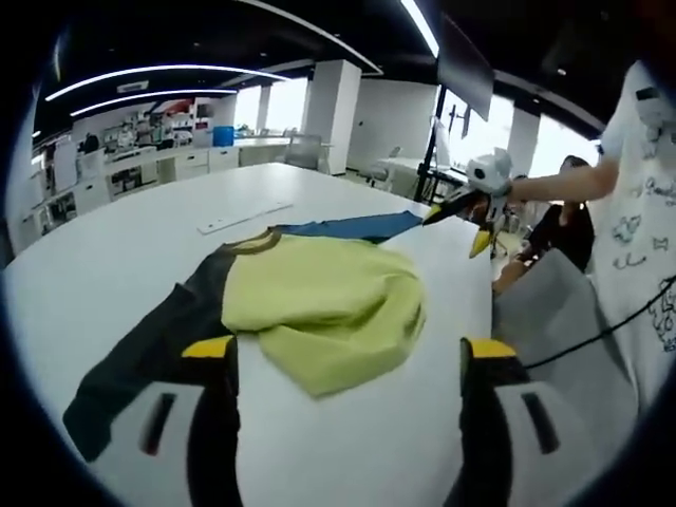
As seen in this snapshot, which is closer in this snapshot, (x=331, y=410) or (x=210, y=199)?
(x=331, y=410)

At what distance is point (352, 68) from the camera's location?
363.8 cm

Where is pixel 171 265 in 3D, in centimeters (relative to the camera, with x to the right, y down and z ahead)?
(-31.9, 3.4, 31.3)

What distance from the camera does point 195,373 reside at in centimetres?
6.4

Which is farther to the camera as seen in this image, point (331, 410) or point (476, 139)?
point (476, 139)

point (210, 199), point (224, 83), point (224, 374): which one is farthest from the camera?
point (224, 83)

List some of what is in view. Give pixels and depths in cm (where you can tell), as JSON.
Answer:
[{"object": "white tabletop", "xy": [116, 254]}, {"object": "long-sleeved shirt", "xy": [317, 312], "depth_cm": 25.8}]

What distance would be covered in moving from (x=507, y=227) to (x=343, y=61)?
4.254m

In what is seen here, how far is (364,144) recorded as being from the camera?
5077 mm

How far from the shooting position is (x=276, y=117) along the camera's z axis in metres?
5.320

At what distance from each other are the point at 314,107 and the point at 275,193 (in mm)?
4435

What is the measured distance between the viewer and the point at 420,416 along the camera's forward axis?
0.177 m

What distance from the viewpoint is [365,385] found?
0.691 feet

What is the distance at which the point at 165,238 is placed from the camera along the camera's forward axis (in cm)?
38.0

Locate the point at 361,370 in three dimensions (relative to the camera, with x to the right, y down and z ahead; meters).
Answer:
(0.016, 0.134, 0.216)

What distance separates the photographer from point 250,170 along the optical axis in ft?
3.270

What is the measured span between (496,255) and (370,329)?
2.796 m

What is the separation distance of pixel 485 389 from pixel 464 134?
2073mm
